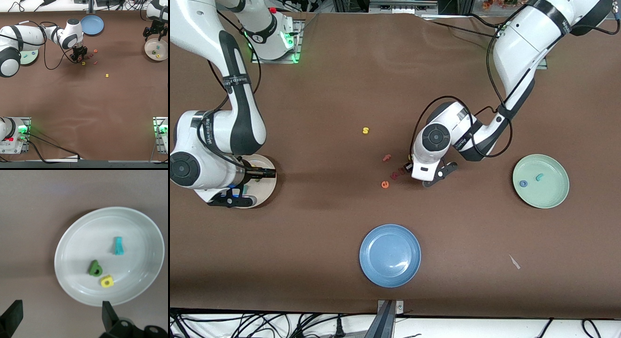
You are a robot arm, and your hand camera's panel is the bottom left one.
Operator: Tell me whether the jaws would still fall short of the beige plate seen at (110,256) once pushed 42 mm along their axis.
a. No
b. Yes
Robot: b
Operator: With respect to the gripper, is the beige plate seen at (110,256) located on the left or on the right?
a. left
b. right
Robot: b
